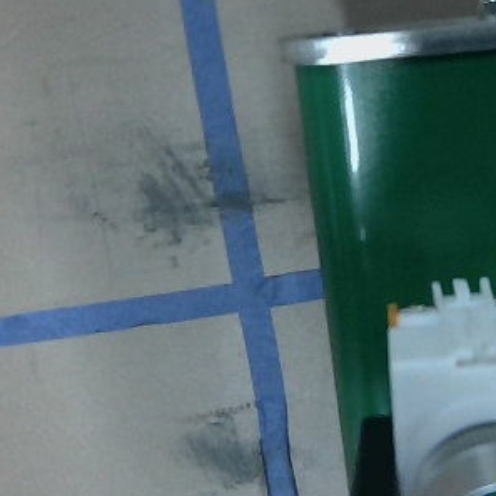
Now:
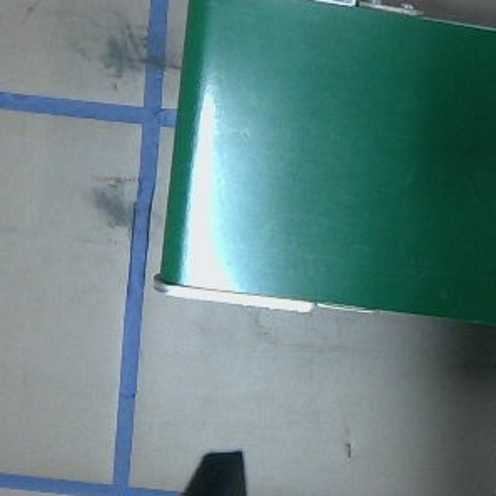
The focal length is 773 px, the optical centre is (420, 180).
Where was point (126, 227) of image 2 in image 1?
[255, 483]
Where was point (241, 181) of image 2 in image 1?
hidden
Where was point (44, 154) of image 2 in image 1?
[84, 403]
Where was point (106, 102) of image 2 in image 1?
[165, 292]
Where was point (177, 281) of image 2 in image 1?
out of view
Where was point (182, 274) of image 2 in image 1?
out of view
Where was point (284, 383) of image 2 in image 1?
out of view
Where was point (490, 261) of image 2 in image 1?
out of view
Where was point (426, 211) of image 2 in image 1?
out of view
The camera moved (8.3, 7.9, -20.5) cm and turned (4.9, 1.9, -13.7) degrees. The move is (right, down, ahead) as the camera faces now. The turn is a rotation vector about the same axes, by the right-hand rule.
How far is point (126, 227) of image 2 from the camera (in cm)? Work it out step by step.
Same point in image 1: (255, 483)
Lens distortion: small
Corrected for the turn = (255, 483) rotated by (-4.9, -1.9, 13.7) degrees = (143, 511)
Shift in y = 511 − 227 = 284 px
Pixels from centre = 511 − 180 = 331 px
Depth = (focal length × move down − pixels from centre × move ahead) / shift = (773 × 7.9 − 331 × (-20.5)) / 284 = (6106.7 − (-6785.5)) / 284 = 12892.2 / 284 = 45.4 cm
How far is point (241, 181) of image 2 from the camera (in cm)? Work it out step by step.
Same point in image 1: hidden, so can't triangulate
Depth ≈ 38.5 cm
